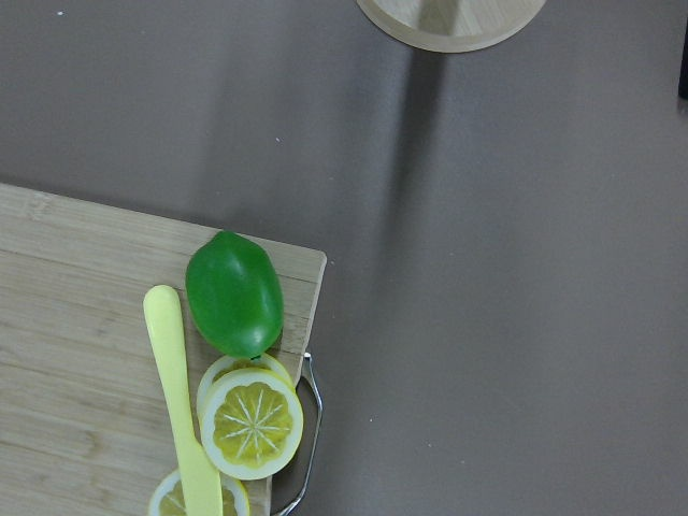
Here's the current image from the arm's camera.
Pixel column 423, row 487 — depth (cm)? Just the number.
30.2
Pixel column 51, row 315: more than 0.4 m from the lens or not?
No.
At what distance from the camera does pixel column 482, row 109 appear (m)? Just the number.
0.337
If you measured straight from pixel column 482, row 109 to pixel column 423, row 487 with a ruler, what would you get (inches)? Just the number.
9.7
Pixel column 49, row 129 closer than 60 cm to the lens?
Yes.
